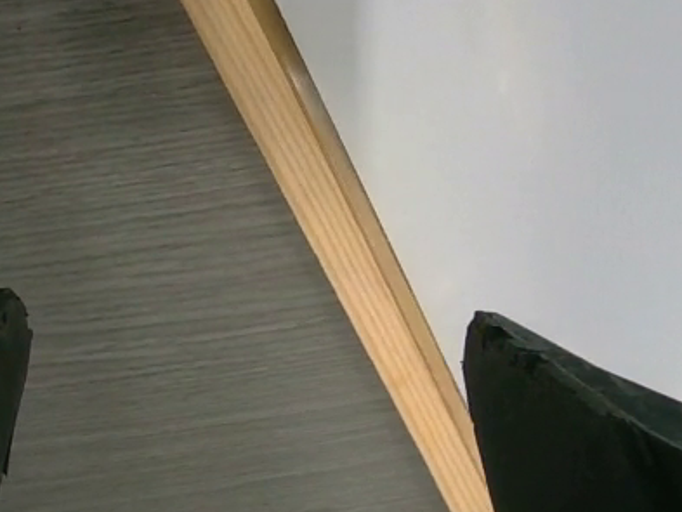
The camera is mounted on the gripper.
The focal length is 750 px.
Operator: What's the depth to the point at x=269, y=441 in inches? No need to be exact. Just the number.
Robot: 11
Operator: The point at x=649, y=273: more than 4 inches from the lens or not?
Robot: Yes
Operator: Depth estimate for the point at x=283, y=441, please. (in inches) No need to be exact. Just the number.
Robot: 11
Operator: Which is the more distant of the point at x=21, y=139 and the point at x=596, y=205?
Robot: point at x=596, y=205
